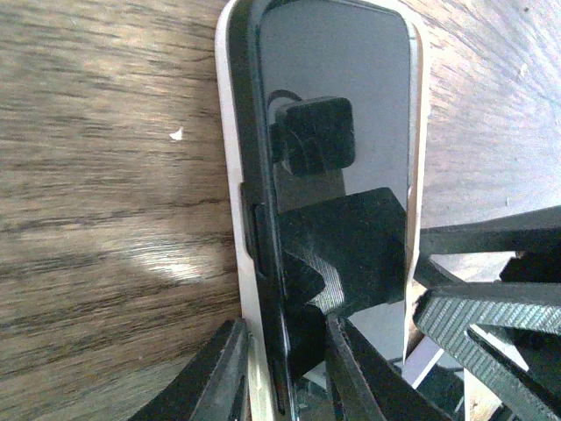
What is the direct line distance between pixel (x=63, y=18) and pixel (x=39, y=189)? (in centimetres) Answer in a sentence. Pixel (x=63, y=18) and pixel (x=39, y=189) are 3.0 cm apart.
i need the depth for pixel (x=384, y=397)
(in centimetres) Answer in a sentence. The z-distance from the camera to pixel (x=384, y=397) is 5.5 cm.
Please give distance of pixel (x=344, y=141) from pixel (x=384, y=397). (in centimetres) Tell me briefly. Straight-line distance, pixel (x=344, y=141) to pixel (x=384, y=397): 6.1 cm.
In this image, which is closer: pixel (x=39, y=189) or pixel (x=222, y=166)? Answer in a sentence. Between pixel (x=39, y=189) and pixel (x=222, y=166), the one closer to the camera is pixel (x=39, y=189).
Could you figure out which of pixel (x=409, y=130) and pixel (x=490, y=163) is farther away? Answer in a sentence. Checking pixel (x=409, y=130) against pixel (x=490, y=163), the farther from the camera turns out to be pixel (x=490, y=163).
